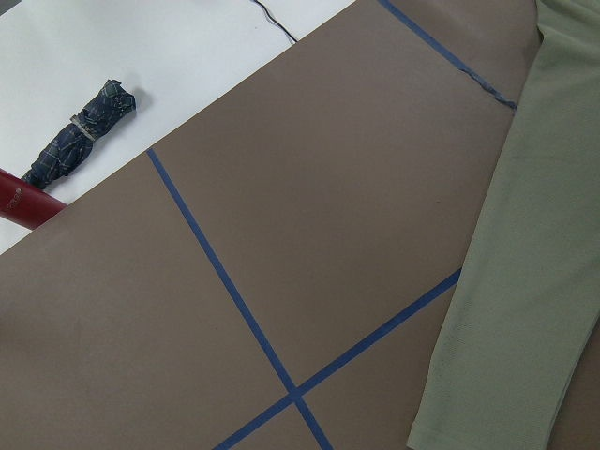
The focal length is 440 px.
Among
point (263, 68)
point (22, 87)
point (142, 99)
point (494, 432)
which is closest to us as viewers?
point (494, 432)

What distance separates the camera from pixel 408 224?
19.87 inches

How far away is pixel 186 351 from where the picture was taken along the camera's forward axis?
0.513m

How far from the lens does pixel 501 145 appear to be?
1.681ft

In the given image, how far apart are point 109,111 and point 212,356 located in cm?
50.2

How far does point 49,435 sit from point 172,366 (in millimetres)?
172

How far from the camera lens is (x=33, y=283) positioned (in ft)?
1.958

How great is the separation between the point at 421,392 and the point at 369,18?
50.1 cm

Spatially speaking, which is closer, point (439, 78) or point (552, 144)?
point (552, 144)

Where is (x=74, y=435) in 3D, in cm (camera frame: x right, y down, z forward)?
(-26.4, 24.3, 50.8)

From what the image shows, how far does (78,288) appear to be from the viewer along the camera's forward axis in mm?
577

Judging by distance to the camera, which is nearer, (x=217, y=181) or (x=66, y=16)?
(x=217, y=181)

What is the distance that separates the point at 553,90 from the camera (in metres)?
0.520

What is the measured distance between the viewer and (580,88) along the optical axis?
1.683 feet

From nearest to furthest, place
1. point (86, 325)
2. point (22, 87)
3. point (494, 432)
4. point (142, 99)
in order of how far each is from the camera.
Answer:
point (494, 432) → point (86, 325) → point (142, 99) → point (22, 87)

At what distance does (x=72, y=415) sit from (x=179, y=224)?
26.1 cm

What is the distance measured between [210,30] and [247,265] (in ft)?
1.722

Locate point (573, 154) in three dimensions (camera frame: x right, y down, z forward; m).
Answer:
(0.307, -0.083, 0.489)

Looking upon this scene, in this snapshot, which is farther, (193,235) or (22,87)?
(22,87)

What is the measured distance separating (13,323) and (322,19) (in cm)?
68.4

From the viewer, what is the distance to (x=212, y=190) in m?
0.583

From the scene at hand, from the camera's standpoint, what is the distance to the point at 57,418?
0.519 meters

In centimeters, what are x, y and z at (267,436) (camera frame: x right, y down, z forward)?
(-3.5, 22.0, 45.9)
